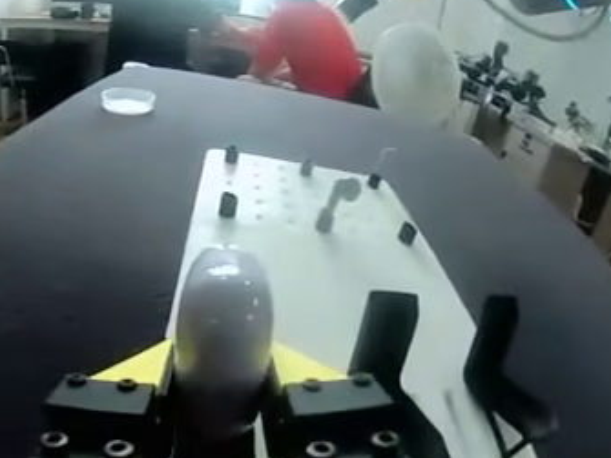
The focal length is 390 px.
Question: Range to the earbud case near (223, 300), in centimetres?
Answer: 8.3 cm, roughly.

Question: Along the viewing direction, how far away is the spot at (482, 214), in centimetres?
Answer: The camera is 35.5 cm from the spot at (482, 214).

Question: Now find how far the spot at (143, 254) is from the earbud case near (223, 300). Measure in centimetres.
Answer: 11.8 cm or so.

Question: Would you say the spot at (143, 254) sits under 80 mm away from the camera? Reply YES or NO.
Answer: NO.

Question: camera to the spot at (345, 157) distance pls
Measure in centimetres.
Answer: About 38.7 cm.

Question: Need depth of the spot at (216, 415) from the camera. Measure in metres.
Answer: I'd estimate 0.080 m.

